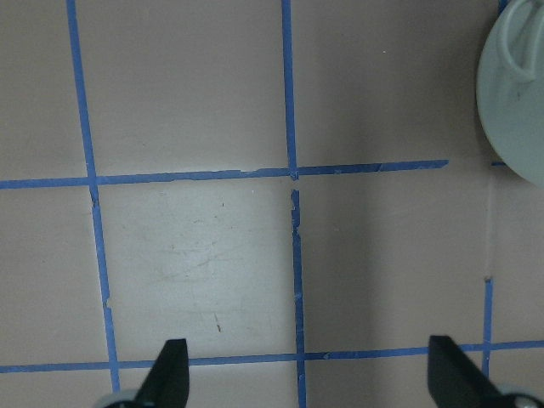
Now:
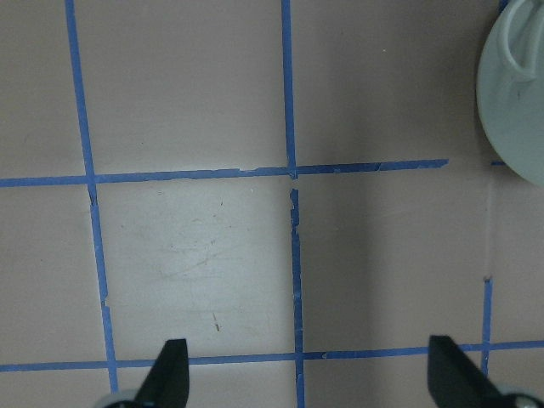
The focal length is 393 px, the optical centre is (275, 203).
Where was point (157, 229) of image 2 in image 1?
[159, 230]
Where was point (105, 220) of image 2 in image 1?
[107, 221]
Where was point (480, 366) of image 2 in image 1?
[481, 366]
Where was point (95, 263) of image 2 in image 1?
[97, 264]
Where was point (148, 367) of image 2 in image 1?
[149, 367]
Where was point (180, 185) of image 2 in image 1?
[181, 186]
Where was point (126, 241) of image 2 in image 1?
[127, 242]
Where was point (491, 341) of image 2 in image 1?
[492, 341]
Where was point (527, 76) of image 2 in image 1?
[527, 77]
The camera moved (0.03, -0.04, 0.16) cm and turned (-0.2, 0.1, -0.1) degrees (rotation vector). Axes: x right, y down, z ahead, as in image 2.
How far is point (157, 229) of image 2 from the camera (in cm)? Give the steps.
In image 1: (159, 230)
Lens distortion: small
With the camera's turn undone = (159, 230) rotated by (0.2, -0.1, 0.1) degrees = (158, 228)
Parallax in x = 158 − 157 = 1 px, too small to triangulate
Depth ≈ 47.7 cm
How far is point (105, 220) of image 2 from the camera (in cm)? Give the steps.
In image 1: (107, 221)
Lens distortion: small
With the camera's turn undone = (107, 221) rotated by (0.2, -0.1, 0.1) degrees = (106, 219)
Parallax in x = 106 − 105 = 1 px, too small to triangulate
Depth ≈ 47.5 cm
